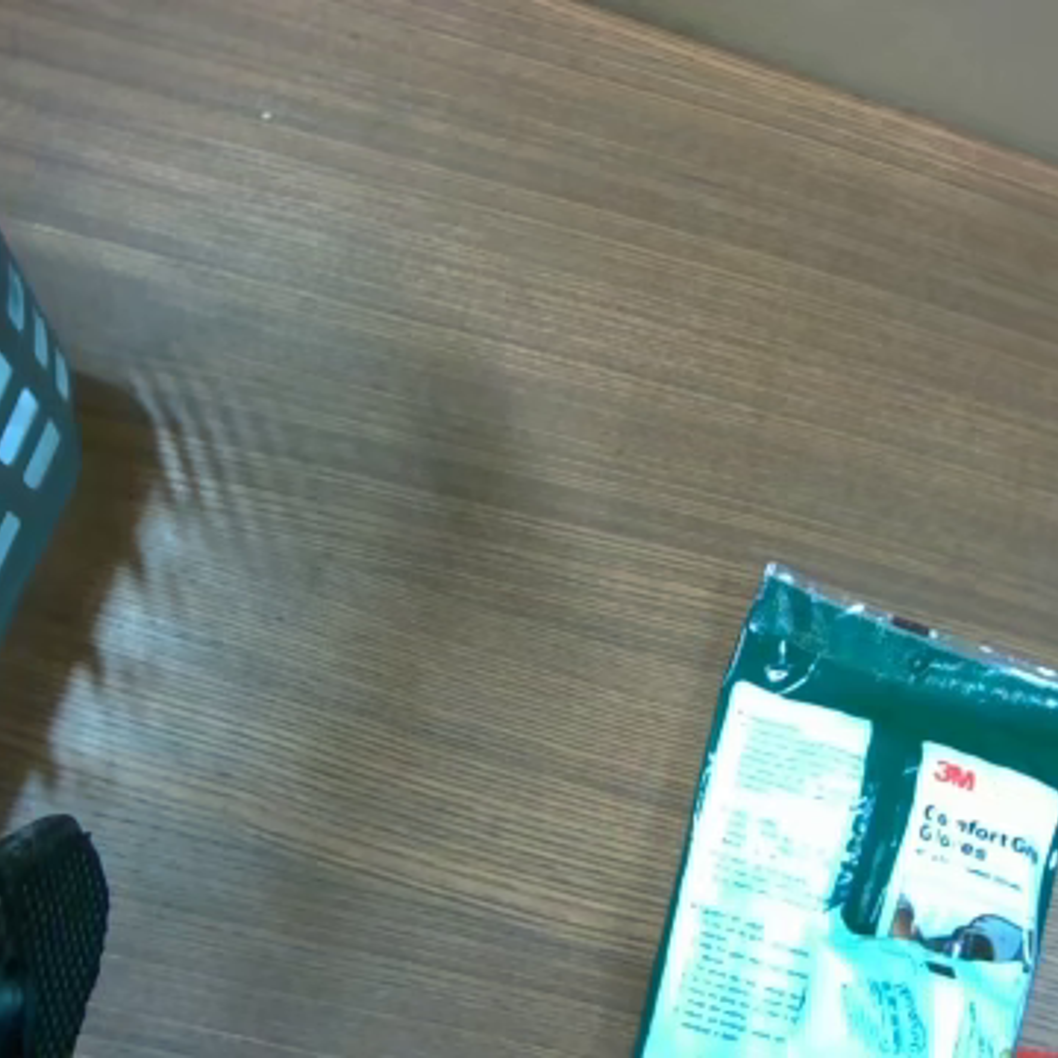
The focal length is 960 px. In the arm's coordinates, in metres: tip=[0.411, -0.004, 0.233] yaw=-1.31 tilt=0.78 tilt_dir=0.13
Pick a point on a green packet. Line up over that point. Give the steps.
Green packet: at (850, 944)
Spot straight below the gripper: (501, 850)
Error right in the picture ~ 0.111 m
Error up in the picture ~ -0.026 m
Picture right, in the arm's axes = (cos(yaw), sin(yaw)) = (cos(-1.31), sin(-1.31)) = (0.258, -0.966)
Picture up, in the arm's axes = (-sin(yaw), cos(yaw)) = (0.966, 0.258)
Move = error right * picture right + error up * picture up = 0.111 * (0.258, -0.966) + (-0.026) * (0.966, 0.258) = (0.004, -0.114) m
Goal = tip + move = (0.411, -0.004) + (0.004, -0.114) = (0.415, -0.118) m
Length of the move = sqrt(0.004**2 + (-0.114)**2) = 0.114 m
Lined up already (within 0.02 m)? 0.114 >= 0.02, so no
